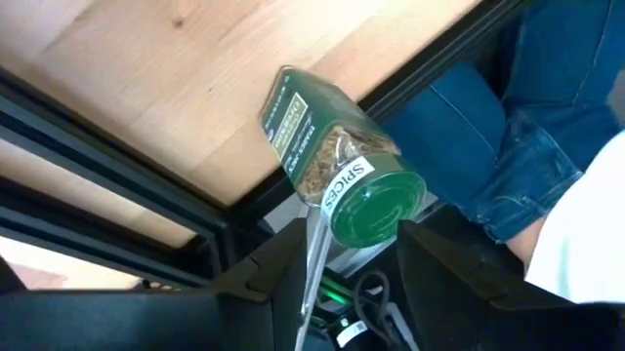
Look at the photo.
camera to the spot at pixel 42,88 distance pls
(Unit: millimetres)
Maybe 153 millimetres.
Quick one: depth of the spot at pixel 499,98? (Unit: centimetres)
About 67.9 centimetres.
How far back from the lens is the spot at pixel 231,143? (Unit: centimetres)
Around 21.3 centimetres.
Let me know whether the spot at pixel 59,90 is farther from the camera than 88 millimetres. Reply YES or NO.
YES
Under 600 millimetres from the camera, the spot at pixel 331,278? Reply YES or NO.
YES
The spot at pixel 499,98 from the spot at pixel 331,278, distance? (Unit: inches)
Looks like 22.6 inches.
